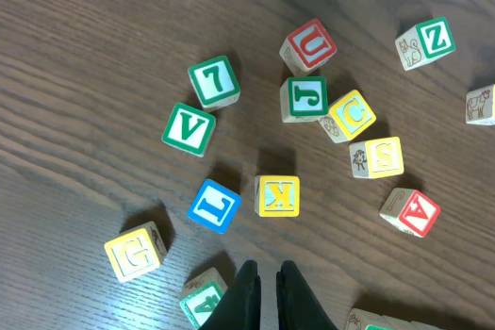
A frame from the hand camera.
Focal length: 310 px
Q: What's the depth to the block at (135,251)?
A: ~21.1 centimeters
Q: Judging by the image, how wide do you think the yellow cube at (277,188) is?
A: ~3.2 centimeters
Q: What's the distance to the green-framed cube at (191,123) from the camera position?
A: ~21.7 centimeters
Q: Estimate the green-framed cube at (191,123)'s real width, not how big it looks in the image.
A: ~3.1 centimeters
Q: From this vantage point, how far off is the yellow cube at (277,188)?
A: ~22.7 centimeters
